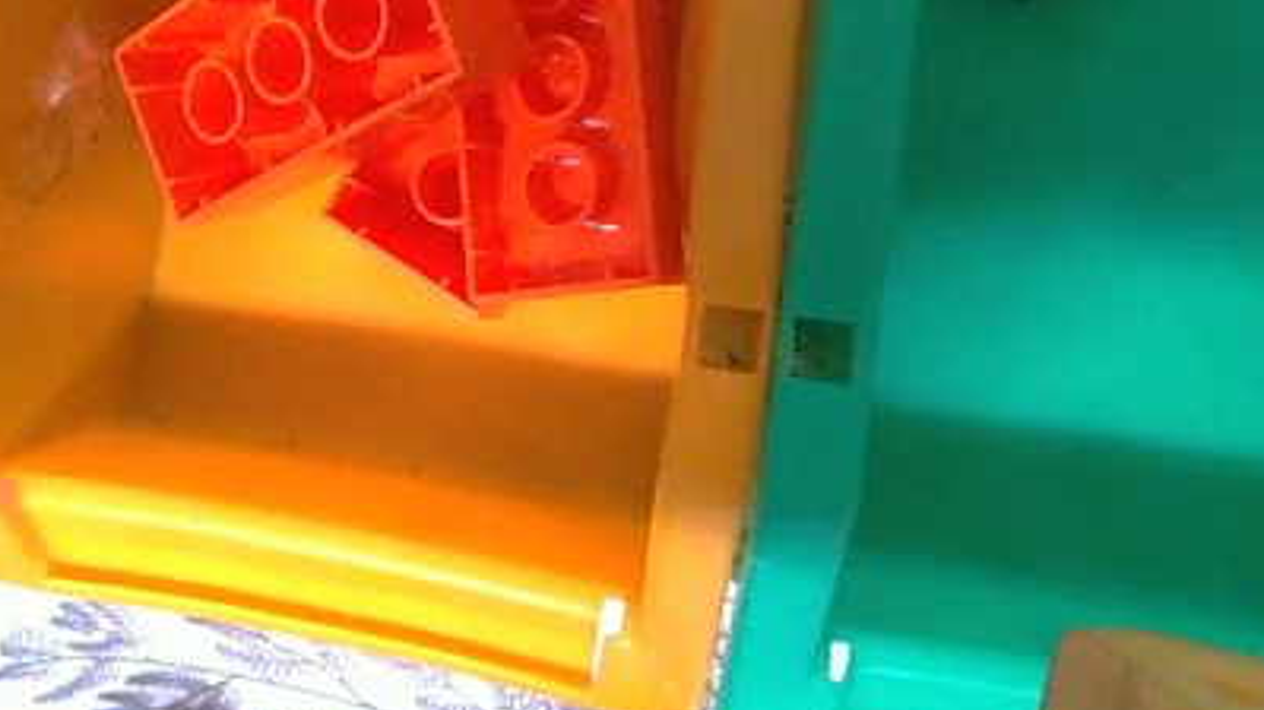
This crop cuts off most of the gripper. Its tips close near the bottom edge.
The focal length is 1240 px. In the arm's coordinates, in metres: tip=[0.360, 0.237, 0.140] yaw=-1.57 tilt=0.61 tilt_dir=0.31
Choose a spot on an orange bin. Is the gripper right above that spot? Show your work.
Orange bin: at (381, 483)
Spot straight below the gripper: (619, 562)
Offset right in the image ≈ -0.043 m
Offset up in the image ≈ 0.010 m
Image right, in the arm's axes = (cos(yaw), sin(yaw)) = (cos(-1.57), sin(-1.57)) = (0.001, -1.000)
Image up, in the arm's axes = (-sin(yaw), cos(yaw)) = (1.000, 0.001)
Move = offset right × image right + offset up × image up = -0.043 × (0.001, -1.000) + 0.010 × (1.000, 0.001) = (0.010, 0.043) m
Goal = tip + move = (0.360, 0.237) + (0.010, 0.043) = (0.370, 0.280) m
Length of the move = √(0.010² + 0.043²) = 0.044 m
Lined up (within 0.02 m)? 0.044 ≥ 0.02, so no
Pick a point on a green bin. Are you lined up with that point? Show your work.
Green bin: at (1116, 416)
Spot straight below the gripper: (619, 562)
Offset right in the image ≈ 0.075 m
Offset up in the image ≈ 0.018 m
Image right, in the arm's axes = (cos(yaw), sin(yaw)) = (cos(-1.57), sin(-1.57)) = (0.001, -1.000)
Image up, in the arm's axes = (-sin(yaw), cos(yaw)) = (1.000, 0.001)
Move = offset right × image right + offset up × image up = 0.075 × (0.001, -1.000) + 0.018 × (1.000, 0.001) = (0.018, -0.075) m
Goal = tip + move = (0.360, 0.237) + (0.018, -0.075) = (0.378, 0.162) m
Length of the move = √(0.018² + (-0.075)²) = 0.077 m
Lined up (within 0.02 m)? 0.077 ≥ 0.02, so no
